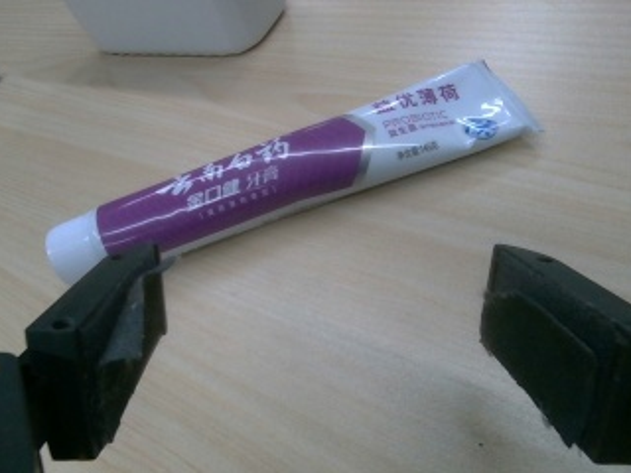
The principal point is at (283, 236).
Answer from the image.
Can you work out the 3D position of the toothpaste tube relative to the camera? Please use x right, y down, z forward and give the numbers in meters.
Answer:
[0.070, -0.050, 0.172]
